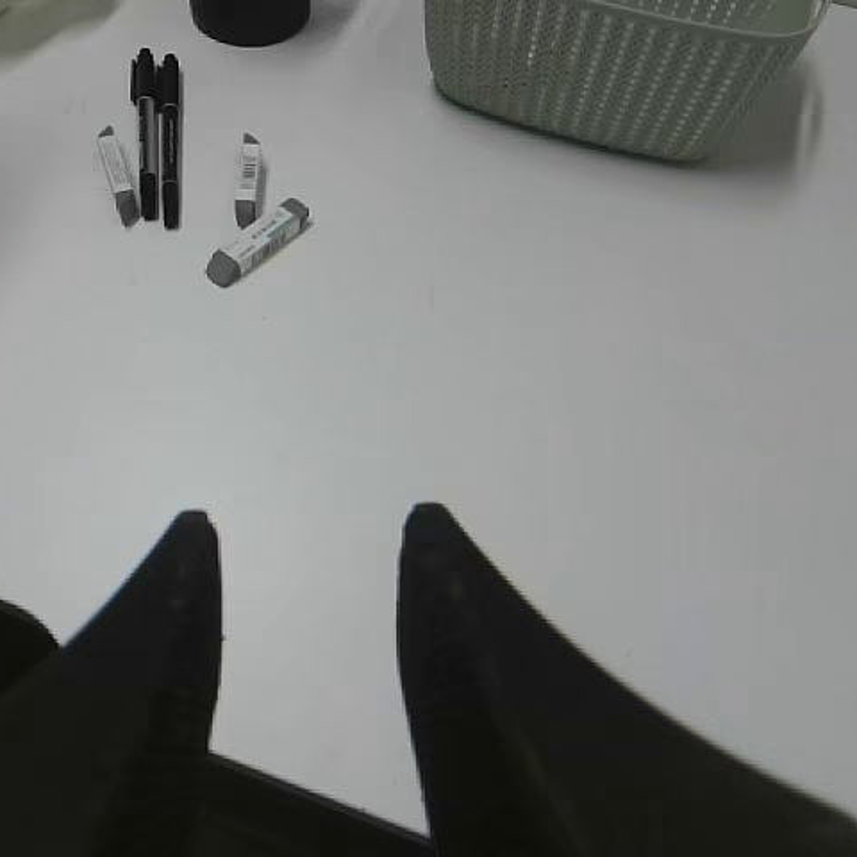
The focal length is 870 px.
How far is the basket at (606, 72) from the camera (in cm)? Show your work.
Real size ≈ 17.5 cm
Edge pixels: (434, 81), (777, 81)
Size in the image = 777 − 434 = 343 px
Depth = focal length × real size / size in the image = 870 × 17.5 / 343 = 44.4 cm
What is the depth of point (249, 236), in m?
0.435
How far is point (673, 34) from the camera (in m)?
0.419
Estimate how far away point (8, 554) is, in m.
0.351
